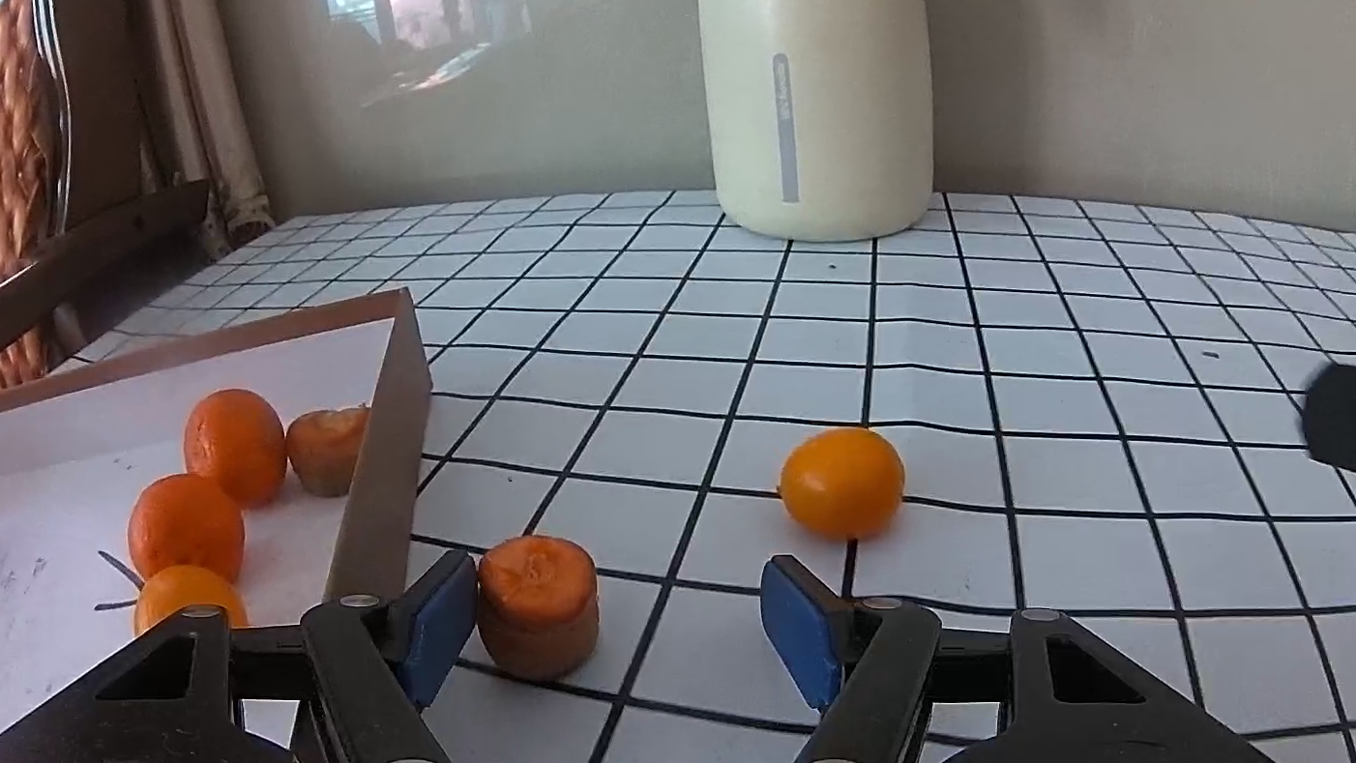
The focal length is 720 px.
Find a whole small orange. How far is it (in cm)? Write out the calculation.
Position in the image: (842, 481)
Endpoints: (841, 427), (841, 542)
Apparent size = 542 − 427 = 115 px
Physical size ≈ 3.0 cm
Depth = focal length × physical size / apparent size = 720 × 3.0 / 115 = 18.8 cm
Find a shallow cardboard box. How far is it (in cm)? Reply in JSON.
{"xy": [379, 471], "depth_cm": 19.2}
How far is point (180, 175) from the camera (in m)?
0.603
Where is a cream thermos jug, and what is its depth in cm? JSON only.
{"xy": [817, 17], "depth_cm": 31.7}
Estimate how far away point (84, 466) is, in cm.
26.8
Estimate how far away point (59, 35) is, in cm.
43.5
